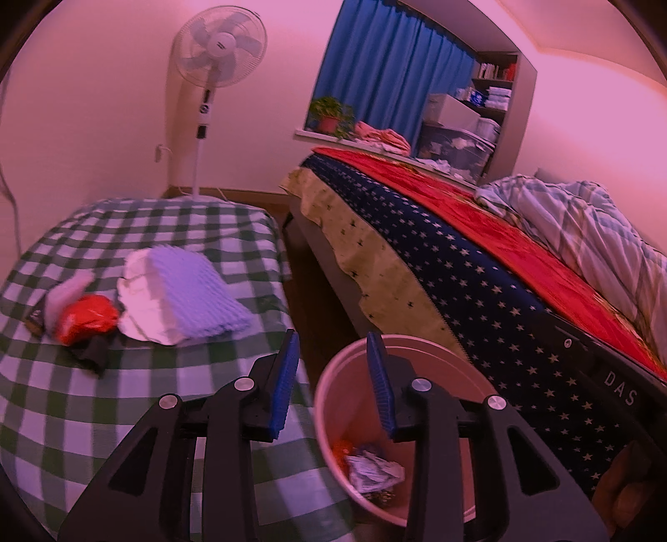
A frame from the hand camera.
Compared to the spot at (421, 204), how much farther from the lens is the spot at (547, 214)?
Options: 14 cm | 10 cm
10 cm

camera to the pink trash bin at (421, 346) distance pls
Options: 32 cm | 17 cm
32 cm

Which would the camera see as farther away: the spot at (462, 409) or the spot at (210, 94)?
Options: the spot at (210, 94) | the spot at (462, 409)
the spot at (210, 94)

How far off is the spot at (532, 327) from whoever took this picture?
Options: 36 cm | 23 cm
23 cm

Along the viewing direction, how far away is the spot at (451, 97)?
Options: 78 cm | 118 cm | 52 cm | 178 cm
178 cm

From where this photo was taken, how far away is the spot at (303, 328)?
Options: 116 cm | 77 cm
77 cm

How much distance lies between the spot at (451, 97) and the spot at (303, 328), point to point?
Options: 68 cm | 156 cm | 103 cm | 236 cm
236 cm

